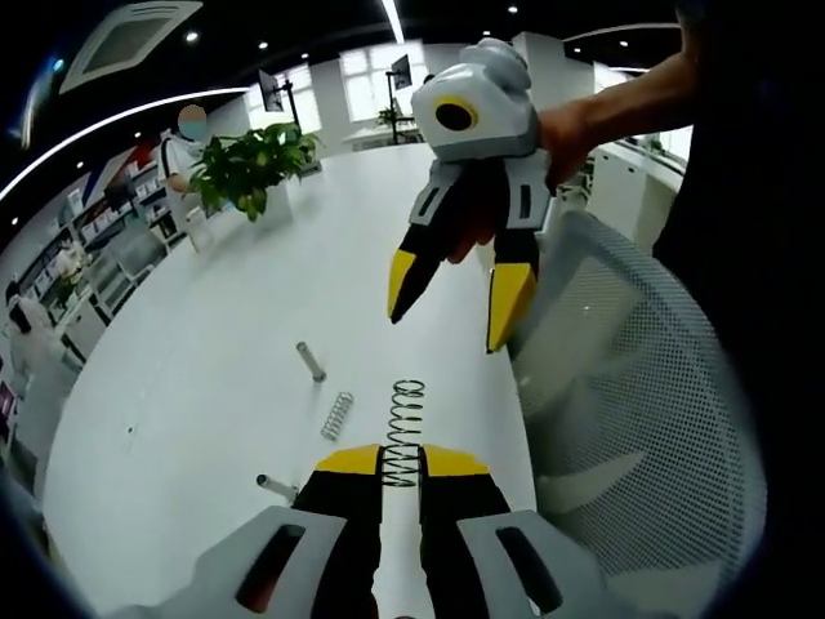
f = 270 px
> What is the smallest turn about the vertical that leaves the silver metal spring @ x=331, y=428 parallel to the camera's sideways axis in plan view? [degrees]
71°
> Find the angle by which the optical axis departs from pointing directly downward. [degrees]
48°
